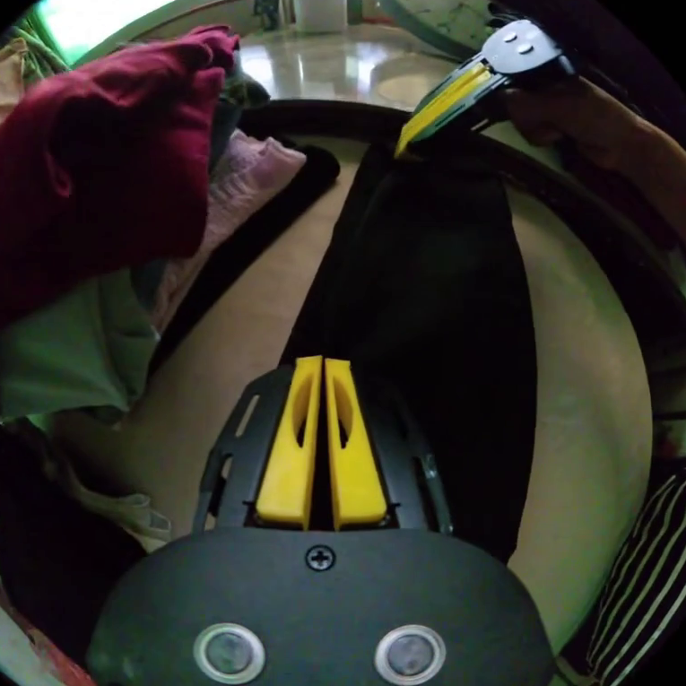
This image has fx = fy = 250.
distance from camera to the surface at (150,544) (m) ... 0.154
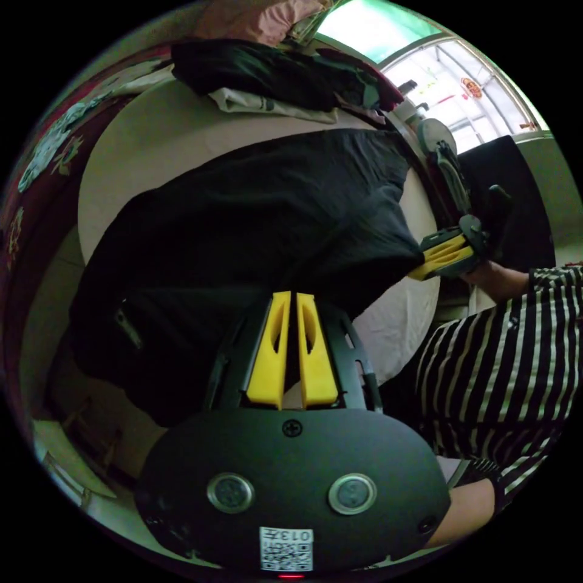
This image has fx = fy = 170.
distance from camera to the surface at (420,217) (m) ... 0.607
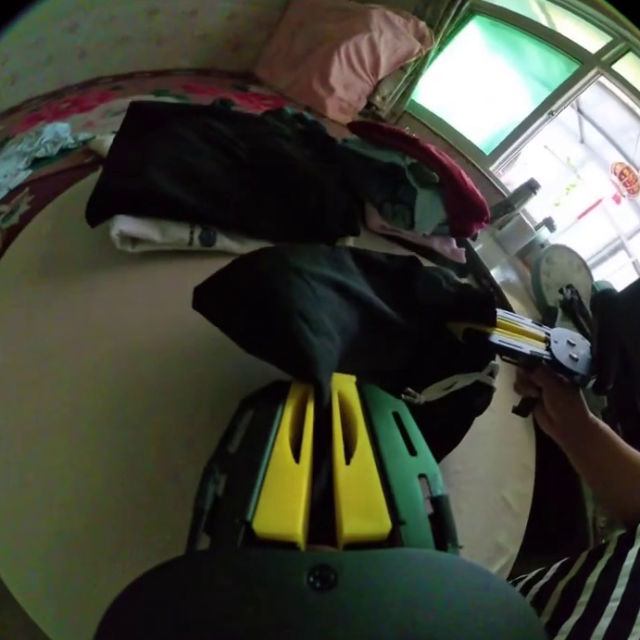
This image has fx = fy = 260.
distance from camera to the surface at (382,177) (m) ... 0.643
